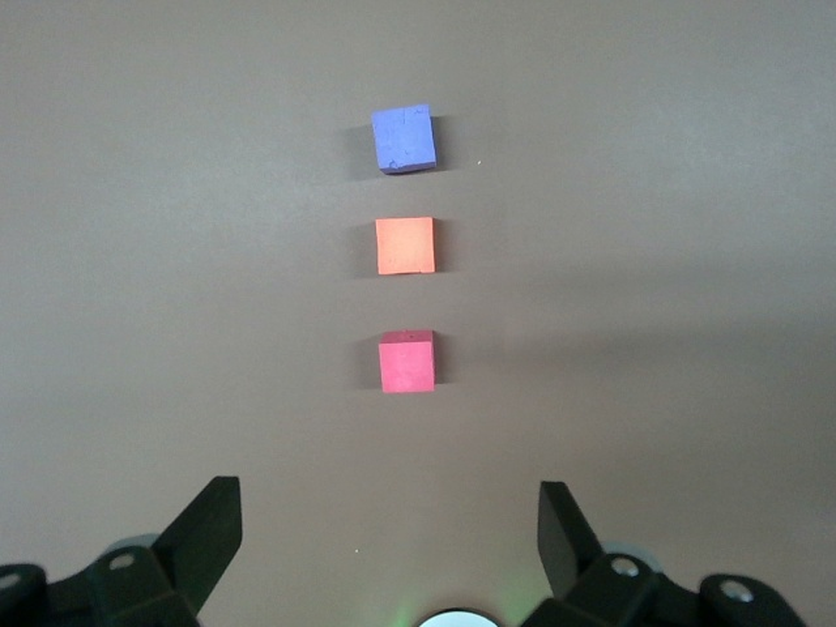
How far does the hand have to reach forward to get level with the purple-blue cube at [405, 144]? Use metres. Around 0.389 m to go.
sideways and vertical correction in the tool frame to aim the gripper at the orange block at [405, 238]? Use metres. You'd move 0.008 m to the left and 0.115 m up.
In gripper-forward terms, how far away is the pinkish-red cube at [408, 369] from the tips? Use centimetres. Still 41.4 cm.
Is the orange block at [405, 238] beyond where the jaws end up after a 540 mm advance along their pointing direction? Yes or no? No
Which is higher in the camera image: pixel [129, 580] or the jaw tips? In the camera image, the jaw tips appear higher than pixel [129, 580].
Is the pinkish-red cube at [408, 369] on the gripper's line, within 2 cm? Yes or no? No
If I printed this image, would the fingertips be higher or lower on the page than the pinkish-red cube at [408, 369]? The fingertips are lower in the image.
